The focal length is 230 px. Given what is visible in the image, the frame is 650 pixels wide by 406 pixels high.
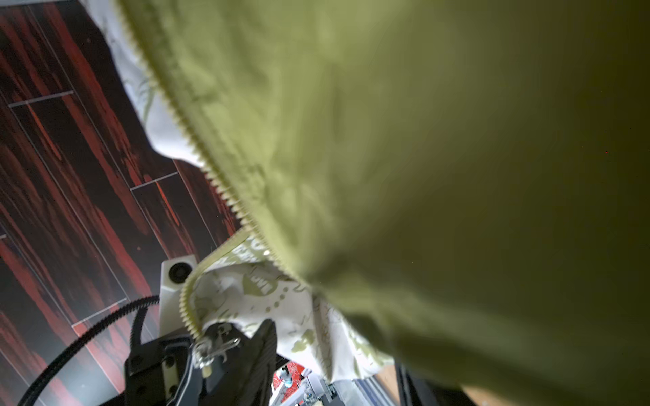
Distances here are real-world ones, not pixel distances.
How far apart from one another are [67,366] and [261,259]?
2.398ft

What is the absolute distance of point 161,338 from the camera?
0.213 m

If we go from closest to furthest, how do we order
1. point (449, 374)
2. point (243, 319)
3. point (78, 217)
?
point (449, 374)
point (243, 319)
point (78, 217)

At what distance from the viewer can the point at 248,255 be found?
0.572ft

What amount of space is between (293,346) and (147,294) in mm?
616

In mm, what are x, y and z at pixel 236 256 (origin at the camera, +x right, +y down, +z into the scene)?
(-71, 40, 170)

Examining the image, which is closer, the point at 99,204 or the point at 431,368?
the point at 431,368

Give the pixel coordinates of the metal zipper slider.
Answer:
[214, 346]

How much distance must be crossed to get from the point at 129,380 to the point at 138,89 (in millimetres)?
232

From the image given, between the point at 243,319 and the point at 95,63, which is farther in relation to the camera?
the point at 95,63

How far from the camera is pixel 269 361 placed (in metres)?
0.084

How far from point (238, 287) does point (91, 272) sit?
24.64 inches

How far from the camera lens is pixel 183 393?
0.575ft

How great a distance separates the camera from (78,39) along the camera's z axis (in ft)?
1.690

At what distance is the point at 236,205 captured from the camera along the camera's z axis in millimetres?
88

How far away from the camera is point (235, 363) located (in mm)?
69

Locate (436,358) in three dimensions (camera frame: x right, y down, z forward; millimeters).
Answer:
(30, 42, 65)

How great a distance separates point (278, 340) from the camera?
0.573 feet
